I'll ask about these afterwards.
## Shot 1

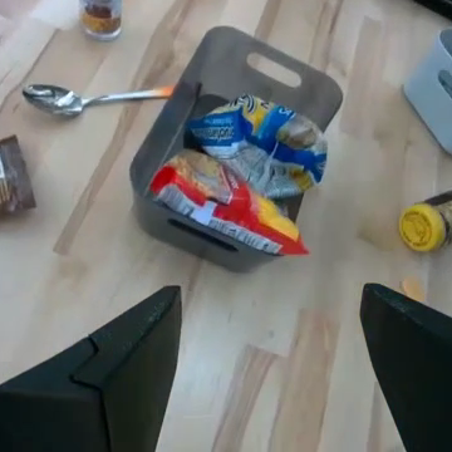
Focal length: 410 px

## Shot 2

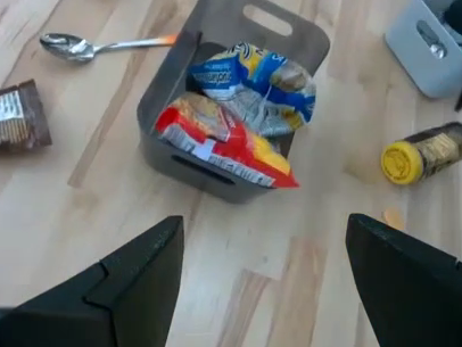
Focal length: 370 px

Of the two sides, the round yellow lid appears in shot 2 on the right.
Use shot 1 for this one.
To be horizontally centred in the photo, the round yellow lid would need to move left.
